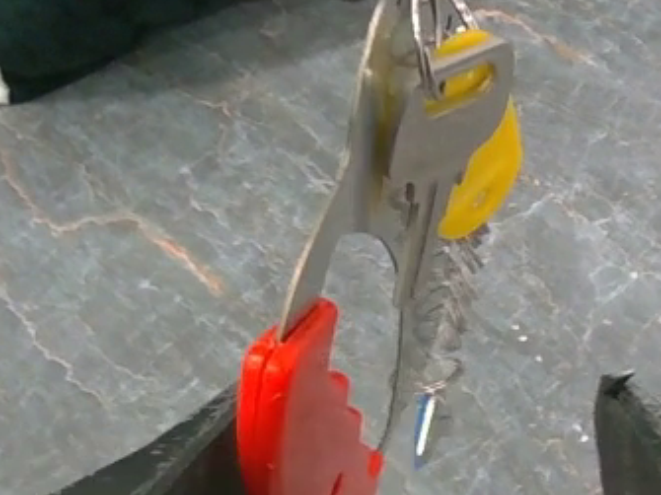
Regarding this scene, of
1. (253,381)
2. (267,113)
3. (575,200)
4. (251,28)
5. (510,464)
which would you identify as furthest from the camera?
(251,28)

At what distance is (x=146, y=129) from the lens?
536 mm

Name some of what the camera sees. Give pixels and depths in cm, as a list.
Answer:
- red-capped key [304, 466]: 12.7 cm
- keys [452, 123]: 12.1 cm

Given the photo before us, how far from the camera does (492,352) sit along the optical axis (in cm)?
42.5

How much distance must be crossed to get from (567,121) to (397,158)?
0.413 meters

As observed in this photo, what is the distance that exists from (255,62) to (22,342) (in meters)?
0.223

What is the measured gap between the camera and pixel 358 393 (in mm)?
421

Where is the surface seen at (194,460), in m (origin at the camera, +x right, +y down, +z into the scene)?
(-0.016, 0.026, 0.107)

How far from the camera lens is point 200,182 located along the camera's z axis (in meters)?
0.509

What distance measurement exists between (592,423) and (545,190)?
0.143 meters

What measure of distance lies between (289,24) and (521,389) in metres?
0.296

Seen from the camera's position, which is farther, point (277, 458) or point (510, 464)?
point (510, 464)

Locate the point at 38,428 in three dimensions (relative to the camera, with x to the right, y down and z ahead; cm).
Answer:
(-14.0, 8.9, 43.2)

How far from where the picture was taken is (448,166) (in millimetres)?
127

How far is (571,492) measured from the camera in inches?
14.95

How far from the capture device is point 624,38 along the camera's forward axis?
539mm

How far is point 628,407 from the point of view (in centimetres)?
12.4

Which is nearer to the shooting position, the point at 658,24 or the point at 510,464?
the point at 510,464
